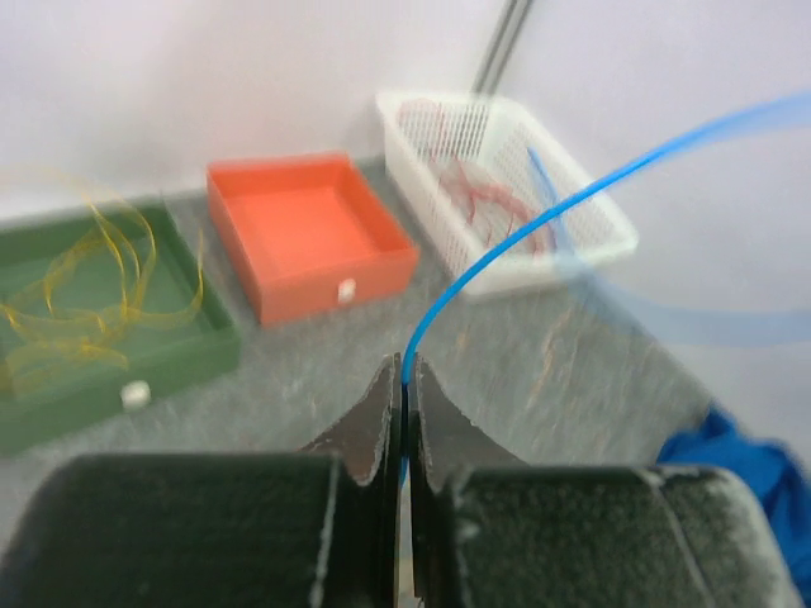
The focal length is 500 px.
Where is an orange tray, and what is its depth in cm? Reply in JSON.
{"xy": [313, 243], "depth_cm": 61.8}
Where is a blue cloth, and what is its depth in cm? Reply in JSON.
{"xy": [767, 469], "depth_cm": 54.7}
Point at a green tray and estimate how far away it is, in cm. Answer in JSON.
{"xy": [184, 355], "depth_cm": 40.8}
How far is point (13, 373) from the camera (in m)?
0.417
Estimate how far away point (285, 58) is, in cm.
58.8
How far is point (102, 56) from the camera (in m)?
0.475
